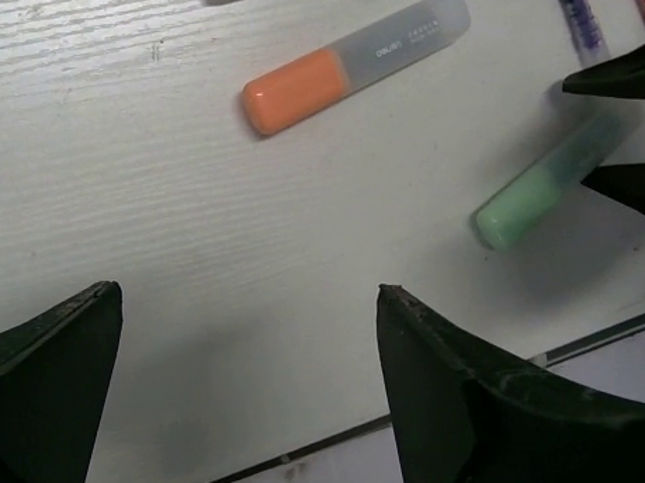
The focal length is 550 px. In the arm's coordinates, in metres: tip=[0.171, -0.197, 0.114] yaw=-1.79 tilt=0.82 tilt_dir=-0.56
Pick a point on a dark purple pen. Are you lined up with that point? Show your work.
Dark purple pen: pixel (590, 45)
Where the gripper would land if lowered vertically: (178, 244)
Gap right in the picture ≈ 0.224 m
Gap up in the picture ≈ 0.100 m
Picture right, in the arm's axes = (cos(yaw), sin(yaw)) = (cos(-1.79), sin(-1.79)) = (-0.217, -0.976)
Picture up, in the arm's axes = (-sin(yaw), cos(yaw)) = (0.976, -0.217)
Move = gap right × picture right + gap up × picture up = 0.224 × (-0.217, -0.976) + 0.100 × (0.976, -0.217) = (0.049, -0.240) m
New position = tip + move = (0.171, -0.197) + (0.049, -0.240) = (0.220, -0.437) m
Length of the move = √(0.049² + (-0.240)²) = 0.245 m
Lined up (within 0.02 m)? 0.245 ≥ 0.02, so no
